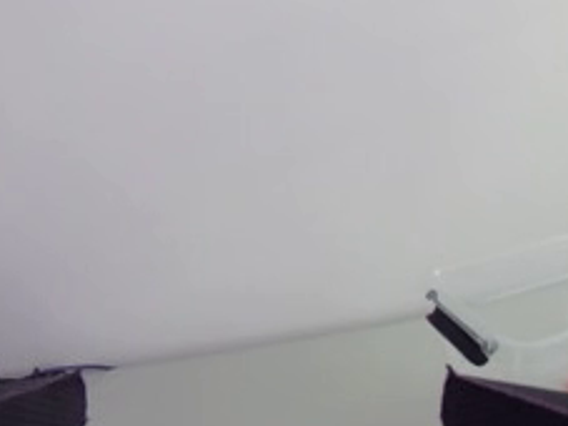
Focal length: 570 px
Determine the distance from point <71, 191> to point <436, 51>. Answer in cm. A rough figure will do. 57
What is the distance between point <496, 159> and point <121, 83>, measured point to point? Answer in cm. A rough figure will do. 56
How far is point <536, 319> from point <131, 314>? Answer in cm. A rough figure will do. 59
